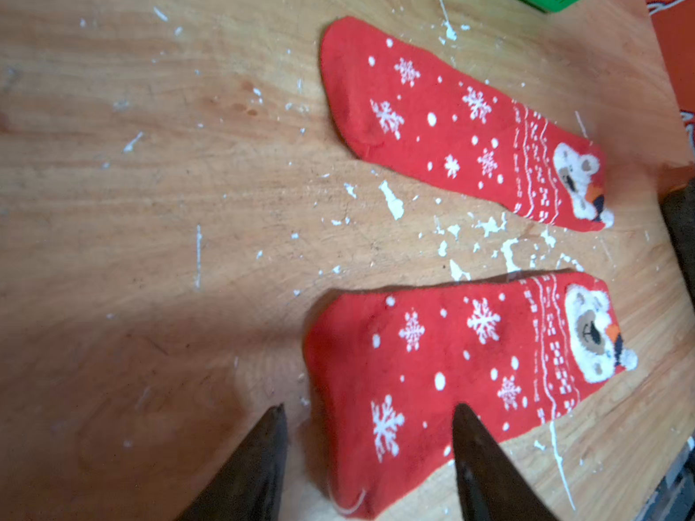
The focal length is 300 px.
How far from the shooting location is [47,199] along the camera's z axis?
3.75 inches

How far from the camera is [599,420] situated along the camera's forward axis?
204mm

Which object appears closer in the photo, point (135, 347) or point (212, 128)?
point (135, 347)

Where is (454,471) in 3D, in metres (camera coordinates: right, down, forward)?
(0.053, 0.096, 0.144)

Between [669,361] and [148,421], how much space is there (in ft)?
1.357

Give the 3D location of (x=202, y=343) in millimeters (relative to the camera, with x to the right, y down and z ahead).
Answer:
(-50, 27, 107)

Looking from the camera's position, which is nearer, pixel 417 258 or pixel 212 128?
pixel 212 128

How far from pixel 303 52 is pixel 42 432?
0.163m

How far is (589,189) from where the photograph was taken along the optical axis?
0.239 metres

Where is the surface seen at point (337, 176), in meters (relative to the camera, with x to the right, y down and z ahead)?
(-0.004, -0.038, 0.142)

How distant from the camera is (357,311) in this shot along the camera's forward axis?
0.128 m

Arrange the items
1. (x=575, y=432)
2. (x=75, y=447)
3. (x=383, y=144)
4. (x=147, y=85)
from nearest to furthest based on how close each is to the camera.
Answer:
(x=75, y=447)
(x=147, y=85)
(x=383, y=144)
(x=575, y=432)

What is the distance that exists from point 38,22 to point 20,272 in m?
0.077

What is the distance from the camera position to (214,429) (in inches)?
4.11

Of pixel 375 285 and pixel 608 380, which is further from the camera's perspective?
pixel 608 380

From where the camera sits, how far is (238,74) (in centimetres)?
12.8

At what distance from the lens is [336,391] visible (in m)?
0.118

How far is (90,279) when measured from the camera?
96mm

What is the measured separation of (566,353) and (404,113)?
0.578 feet

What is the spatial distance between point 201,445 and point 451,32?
0.263m

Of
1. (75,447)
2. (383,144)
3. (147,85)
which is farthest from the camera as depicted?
(383,144)

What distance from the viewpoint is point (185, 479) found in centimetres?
9.9

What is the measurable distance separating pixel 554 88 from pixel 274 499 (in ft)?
1.136
